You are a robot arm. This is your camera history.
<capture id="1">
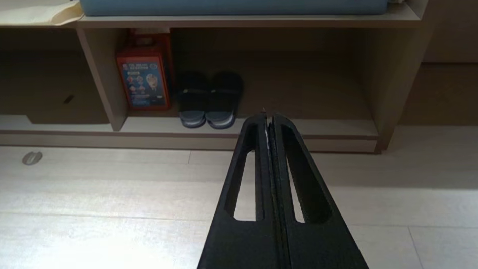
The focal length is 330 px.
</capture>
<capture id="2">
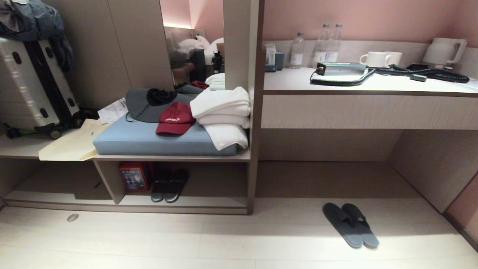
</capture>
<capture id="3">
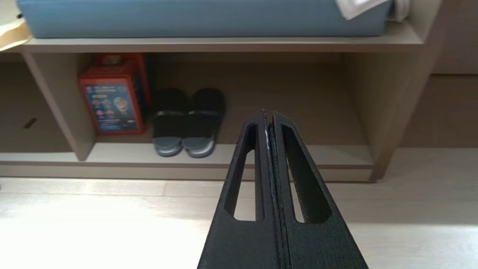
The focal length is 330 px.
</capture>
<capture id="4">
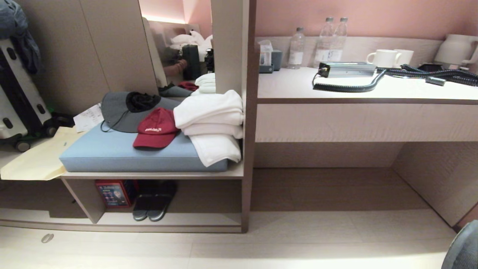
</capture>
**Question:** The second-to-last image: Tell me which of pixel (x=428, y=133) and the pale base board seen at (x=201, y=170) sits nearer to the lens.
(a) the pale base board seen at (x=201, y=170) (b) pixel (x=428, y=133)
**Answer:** a

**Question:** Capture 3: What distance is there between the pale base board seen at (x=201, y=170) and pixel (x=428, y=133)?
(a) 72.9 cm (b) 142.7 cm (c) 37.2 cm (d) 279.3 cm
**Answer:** a

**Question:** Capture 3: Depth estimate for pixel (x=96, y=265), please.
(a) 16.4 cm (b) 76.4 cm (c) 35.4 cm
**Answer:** b

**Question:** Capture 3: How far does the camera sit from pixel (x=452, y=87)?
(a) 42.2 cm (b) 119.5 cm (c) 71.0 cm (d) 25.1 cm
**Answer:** b

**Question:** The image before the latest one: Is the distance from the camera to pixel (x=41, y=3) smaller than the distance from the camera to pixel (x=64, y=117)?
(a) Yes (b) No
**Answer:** a

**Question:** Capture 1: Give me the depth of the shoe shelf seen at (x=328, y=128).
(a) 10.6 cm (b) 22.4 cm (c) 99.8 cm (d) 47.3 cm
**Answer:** c

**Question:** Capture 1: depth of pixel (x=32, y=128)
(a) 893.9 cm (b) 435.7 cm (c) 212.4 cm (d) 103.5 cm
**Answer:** d

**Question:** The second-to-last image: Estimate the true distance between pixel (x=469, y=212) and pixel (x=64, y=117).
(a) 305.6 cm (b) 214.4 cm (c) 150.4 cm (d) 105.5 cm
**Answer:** d

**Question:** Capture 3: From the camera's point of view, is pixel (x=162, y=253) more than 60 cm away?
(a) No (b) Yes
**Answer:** b

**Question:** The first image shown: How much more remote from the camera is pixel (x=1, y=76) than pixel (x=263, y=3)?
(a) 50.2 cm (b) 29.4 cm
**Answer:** a

